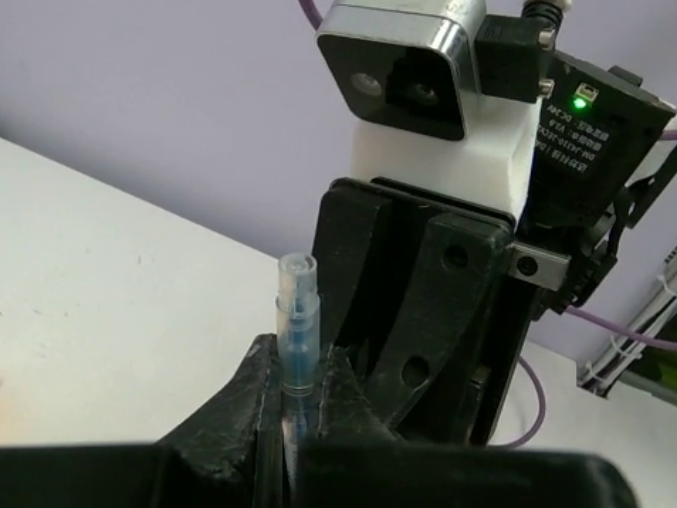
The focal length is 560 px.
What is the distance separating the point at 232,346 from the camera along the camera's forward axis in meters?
0.644

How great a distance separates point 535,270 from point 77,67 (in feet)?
2.614

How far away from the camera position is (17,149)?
2.698 ft

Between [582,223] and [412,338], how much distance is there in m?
0.106

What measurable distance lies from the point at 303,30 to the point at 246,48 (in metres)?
0.080

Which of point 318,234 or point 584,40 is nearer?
point 318,234

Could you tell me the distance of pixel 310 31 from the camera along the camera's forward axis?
0.685 metres

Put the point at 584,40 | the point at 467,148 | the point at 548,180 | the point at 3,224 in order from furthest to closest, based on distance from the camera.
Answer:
the point at 3,224, the point at 584,40, the point at 548,180, the point at 467,148

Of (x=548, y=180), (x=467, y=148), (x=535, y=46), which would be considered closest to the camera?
(x=535, y=46)

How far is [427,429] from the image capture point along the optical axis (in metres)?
0.181

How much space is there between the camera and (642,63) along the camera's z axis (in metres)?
0.612

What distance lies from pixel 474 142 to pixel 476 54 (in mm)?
27

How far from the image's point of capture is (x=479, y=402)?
18.7 centimetres

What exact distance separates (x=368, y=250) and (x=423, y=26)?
62 mm

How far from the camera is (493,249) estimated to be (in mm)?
154

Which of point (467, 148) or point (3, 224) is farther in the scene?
point (3, 224)

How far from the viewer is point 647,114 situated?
20.2cm

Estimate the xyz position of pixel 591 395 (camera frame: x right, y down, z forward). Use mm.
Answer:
(357, 200, 780)

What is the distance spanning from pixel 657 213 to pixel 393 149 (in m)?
0.622

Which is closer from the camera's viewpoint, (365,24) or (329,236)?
(365,24)

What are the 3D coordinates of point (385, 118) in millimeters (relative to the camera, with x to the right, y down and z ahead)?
(15, -43, 181)

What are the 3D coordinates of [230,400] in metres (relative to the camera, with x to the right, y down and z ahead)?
(-0.020, 0.027, 0.099)

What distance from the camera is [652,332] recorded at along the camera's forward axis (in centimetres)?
72.5
